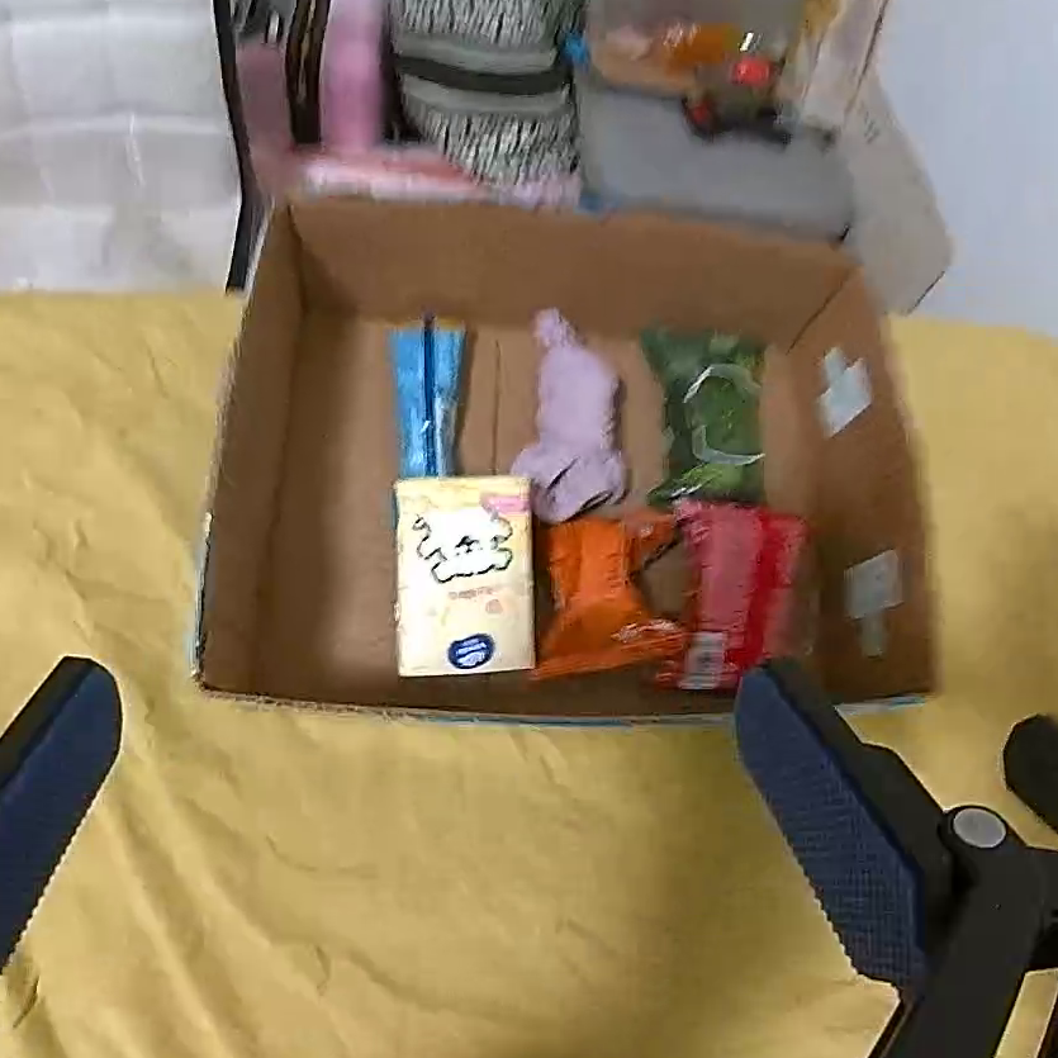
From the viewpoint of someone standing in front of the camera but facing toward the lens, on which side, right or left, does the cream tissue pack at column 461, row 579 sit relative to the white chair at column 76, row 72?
left
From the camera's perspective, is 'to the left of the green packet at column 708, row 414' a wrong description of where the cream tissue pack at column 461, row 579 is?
no
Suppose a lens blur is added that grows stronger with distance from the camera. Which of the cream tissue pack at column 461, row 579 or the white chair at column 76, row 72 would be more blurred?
the white chair
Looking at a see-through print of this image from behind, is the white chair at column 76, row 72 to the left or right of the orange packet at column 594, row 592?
right
